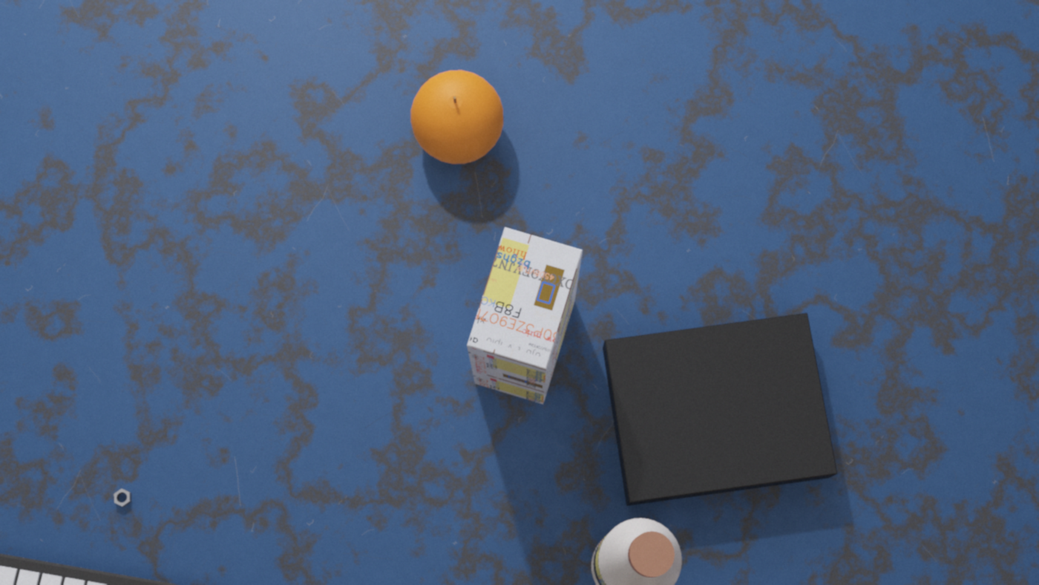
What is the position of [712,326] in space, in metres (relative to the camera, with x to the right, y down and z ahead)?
(0.162, 0.028, 1.164)

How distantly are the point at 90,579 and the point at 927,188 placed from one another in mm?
788

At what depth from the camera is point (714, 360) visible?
1.158 meters

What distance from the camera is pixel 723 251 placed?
1.217 meters

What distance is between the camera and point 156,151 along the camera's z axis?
1.240 metres

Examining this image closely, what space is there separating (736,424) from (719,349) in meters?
0.064

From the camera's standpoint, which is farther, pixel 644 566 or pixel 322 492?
pixel 322 492

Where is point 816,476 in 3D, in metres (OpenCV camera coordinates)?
(0.243, 0.151, 1.137)

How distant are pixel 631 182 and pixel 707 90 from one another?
0.363 feet

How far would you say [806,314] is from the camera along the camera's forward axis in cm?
116.6

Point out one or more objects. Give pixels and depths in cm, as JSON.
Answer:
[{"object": "nut", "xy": [126, 501], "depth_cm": 116.3}, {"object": "box", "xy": [524, 315], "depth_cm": 102.8}]

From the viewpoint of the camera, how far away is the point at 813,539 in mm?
1160

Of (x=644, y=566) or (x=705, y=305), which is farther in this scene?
(x=705, y=305)

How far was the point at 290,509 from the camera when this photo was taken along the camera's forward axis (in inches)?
45.97

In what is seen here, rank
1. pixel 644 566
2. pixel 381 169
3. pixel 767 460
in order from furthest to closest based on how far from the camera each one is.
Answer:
1. pixel 381 169
2. pixel 767 460
3. pixel 644 566

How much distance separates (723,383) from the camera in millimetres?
1153

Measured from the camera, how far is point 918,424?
1182 millimetres

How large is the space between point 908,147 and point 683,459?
354 mm
